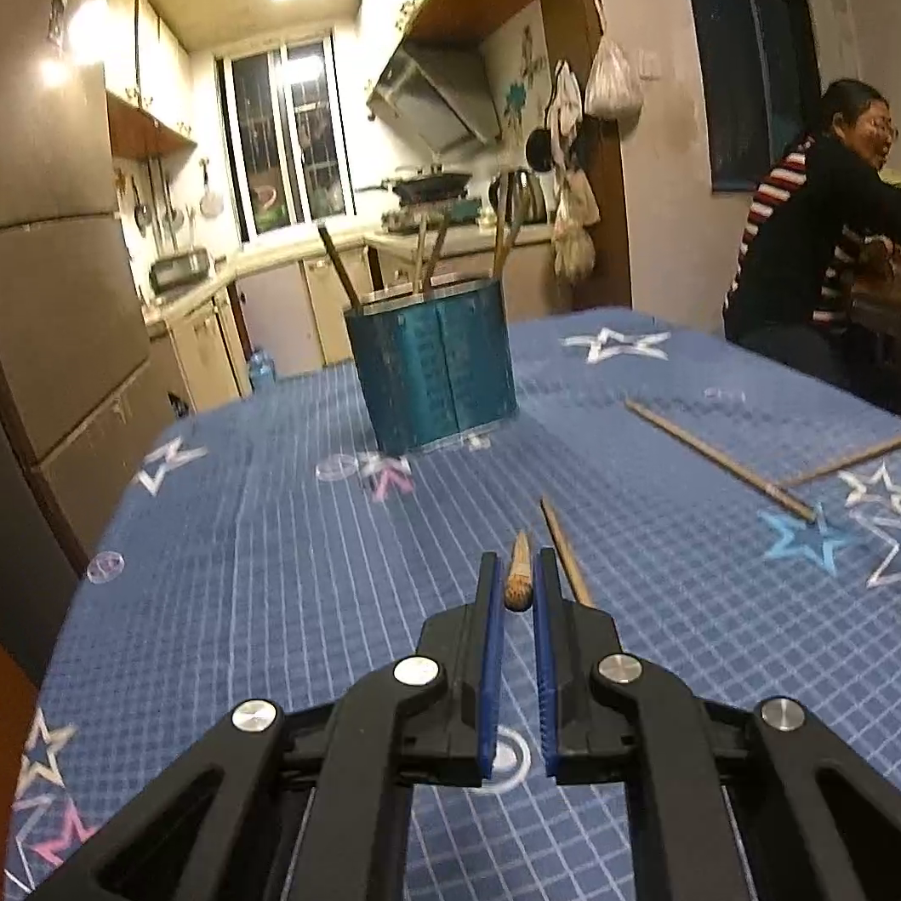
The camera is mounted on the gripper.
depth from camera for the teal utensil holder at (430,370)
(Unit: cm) Around 45.0 cm.
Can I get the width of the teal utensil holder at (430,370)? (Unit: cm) Just about 14.3 cm.
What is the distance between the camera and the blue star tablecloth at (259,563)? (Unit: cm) Depth: 34.7 cm.
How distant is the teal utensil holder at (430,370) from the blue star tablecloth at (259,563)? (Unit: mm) My estimate is 218 mm.
